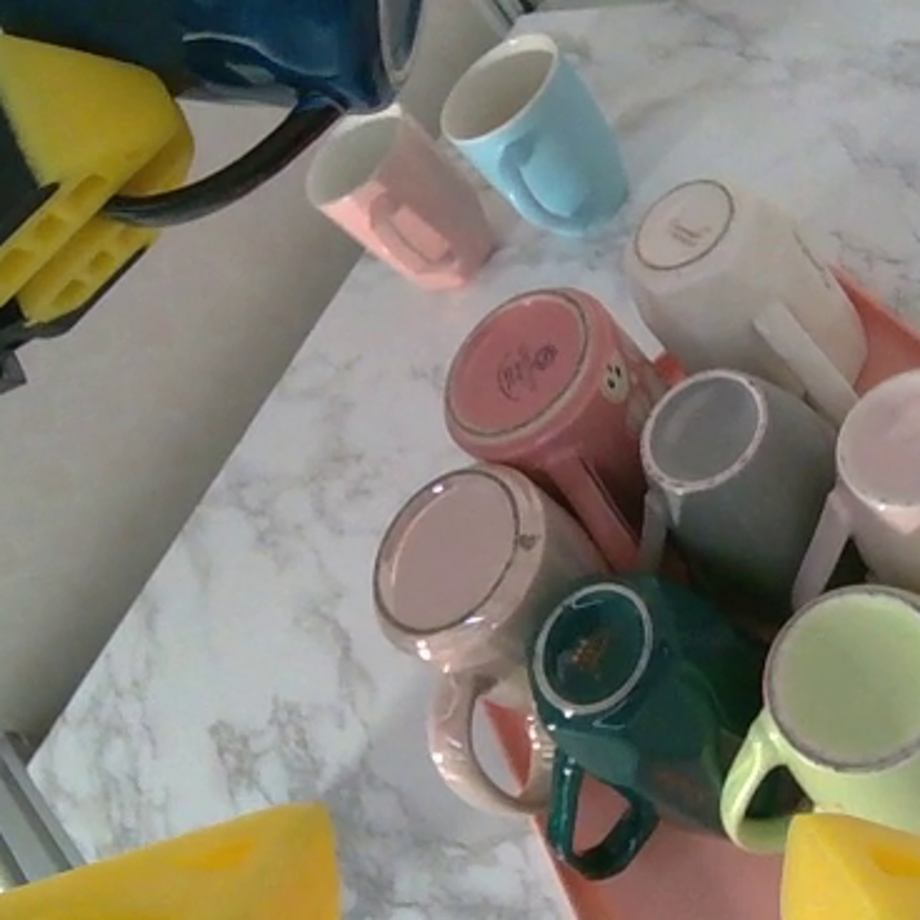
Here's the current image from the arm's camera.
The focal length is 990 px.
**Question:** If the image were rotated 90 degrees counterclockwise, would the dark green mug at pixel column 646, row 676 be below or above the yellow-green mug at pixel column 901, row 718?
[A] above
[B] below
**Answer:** B

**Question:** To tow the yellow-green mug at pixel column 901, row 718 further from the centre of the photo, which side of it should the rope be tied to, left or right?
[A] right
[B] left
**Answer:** A

